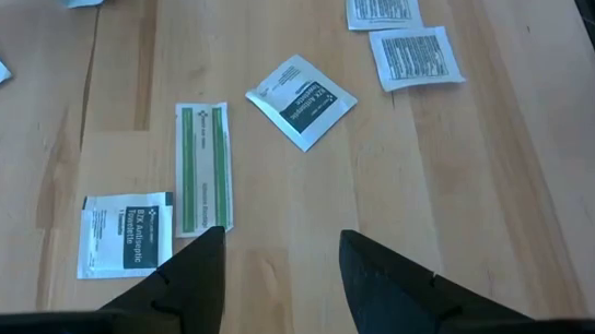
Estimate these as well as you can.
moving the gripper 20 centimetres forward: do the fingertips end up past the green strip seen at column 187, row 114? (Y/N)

Y

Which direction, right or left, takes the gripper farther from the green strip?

Right

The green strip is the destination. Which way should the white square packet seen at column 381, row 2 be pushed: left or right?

Left

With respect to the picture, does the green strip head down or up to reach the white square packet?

Up

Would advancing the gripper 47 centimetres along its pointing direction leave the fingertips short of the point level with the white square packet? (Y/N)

N

